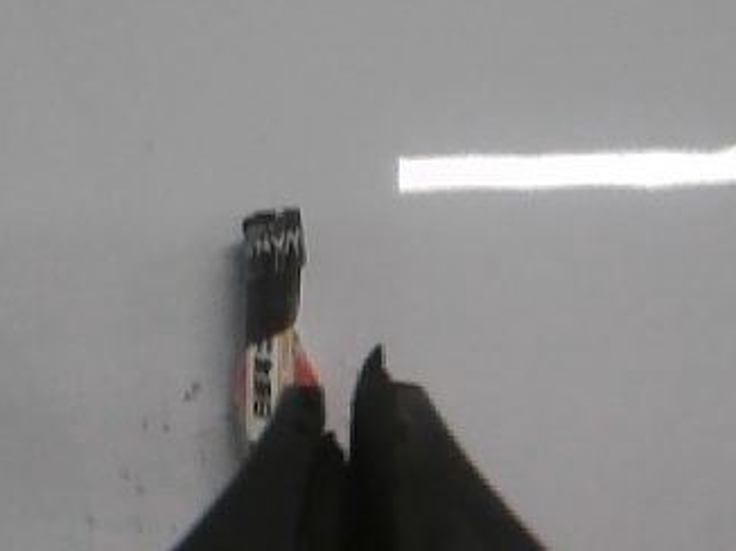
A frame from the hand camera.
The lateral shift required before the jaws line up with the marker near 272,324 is 2.5 cm left.
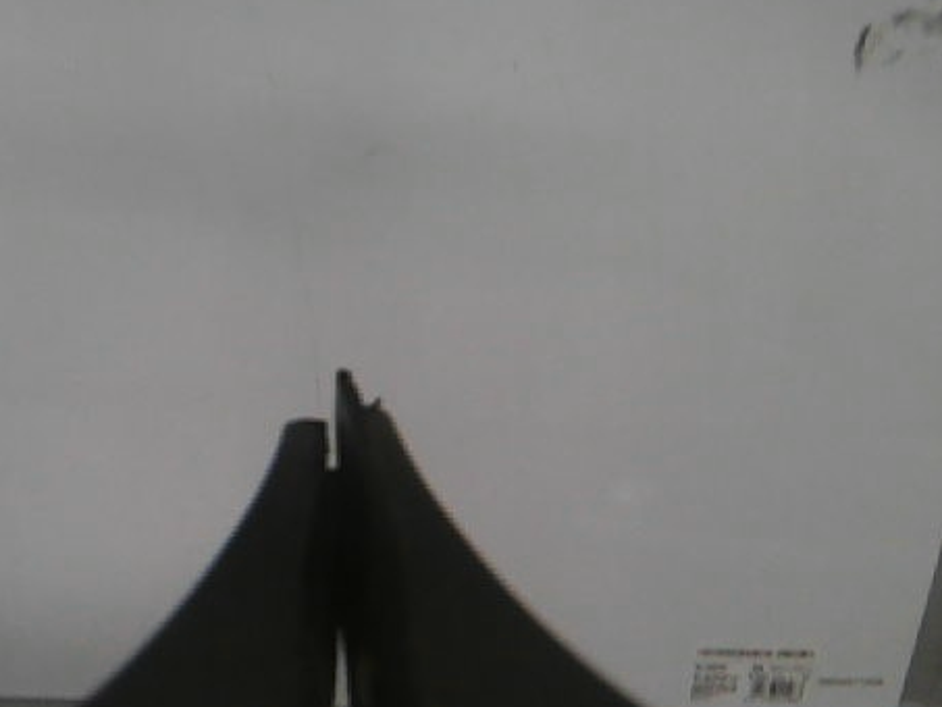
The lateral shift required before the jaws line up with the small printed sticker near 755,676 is 16.7 cm right.
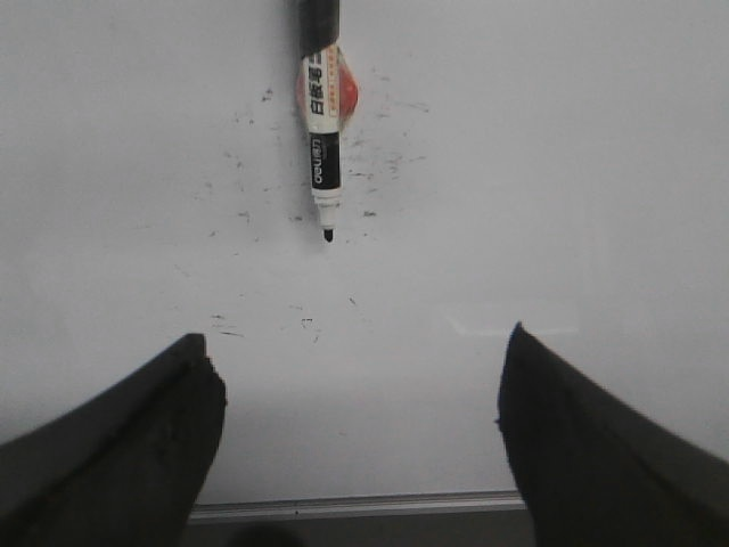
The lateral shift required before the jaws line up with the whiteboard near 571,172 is 11.1 cm right.
